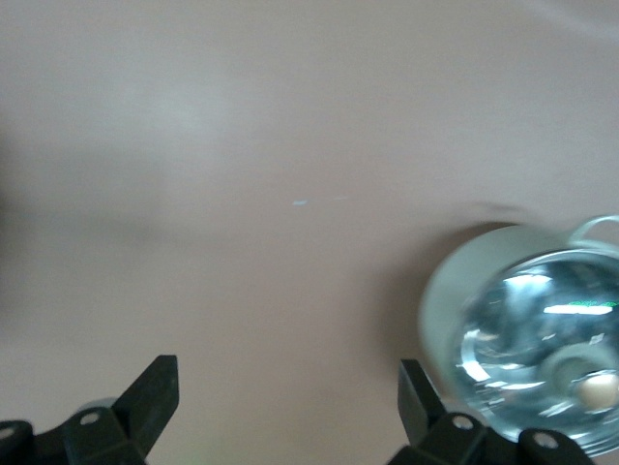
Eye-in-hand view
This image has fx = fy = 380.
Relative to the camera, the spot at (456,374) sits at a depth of forty-two centimetres.
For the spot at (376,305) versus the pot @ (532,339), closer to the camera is the pot @ (532,339).
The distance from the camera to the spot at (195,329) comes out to fifty-six centimetres.
